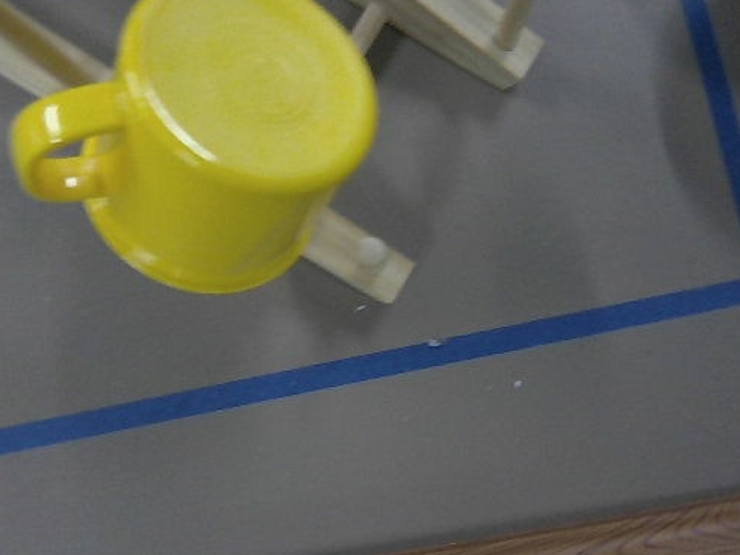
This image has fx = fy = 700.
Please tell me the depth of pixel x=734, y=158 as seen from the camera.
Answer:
27.7 centimetres
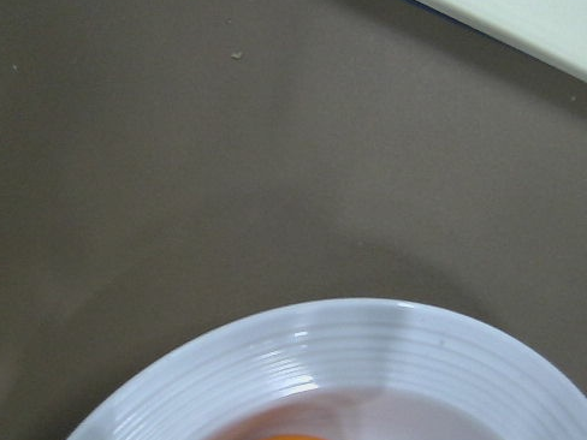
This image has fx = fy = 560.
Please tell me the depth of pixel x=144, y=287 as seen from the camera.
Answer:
19.1 centimetres
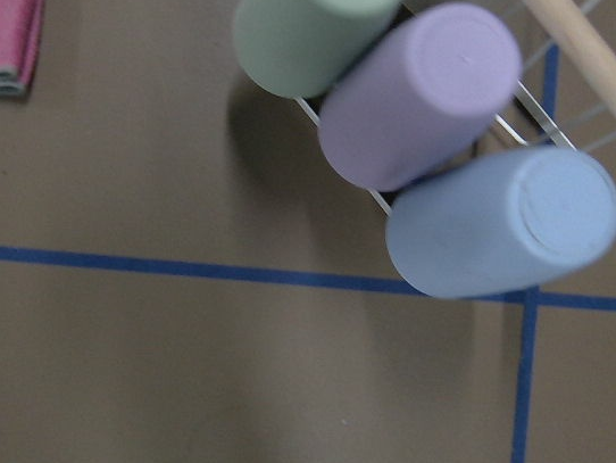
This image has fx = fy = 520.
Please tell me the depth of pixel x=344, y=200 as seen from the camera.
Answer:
37.1 centimetres
